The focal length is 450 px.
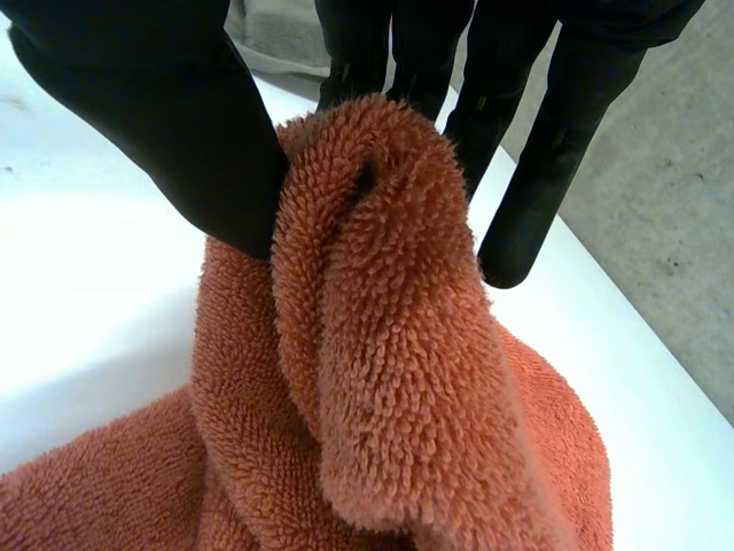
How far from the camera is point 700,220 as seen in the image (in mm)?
583

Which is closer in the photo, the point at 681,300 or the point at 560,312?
the point at 560,312

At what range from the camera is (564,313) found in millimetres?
496

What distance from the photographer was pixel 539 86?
2.279 ft

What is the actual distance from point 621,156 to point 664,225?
0.113 metres

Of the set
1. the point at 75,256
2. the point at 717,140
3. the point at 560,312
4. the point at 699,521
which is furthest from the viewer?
the point at 717,140

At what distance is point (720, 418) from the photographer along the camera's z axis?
0.578 metres

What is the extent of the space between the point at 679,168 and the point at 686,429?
1.087ft

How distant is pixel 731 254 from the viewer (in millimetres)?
565

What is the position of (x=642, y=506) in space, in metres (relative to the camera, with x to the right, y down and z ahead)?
(0.222, 0.187, 0.355)

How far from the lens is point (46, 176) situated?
24.1 centimetres

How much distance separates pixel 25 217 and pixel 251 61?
24.7 centimetres

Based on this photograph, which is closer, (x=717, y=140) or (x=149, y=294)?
(x=149, y=294)

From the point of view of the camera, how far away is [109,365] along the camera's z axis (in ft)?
0.693

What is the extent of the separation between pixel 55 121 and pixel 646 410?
1.862ft

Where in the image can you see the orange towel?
(379, 299)

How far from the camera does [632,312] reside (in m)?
0.628

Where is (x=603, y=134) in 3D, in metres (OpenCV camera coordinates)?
(0.347, -0.197, 0.646)
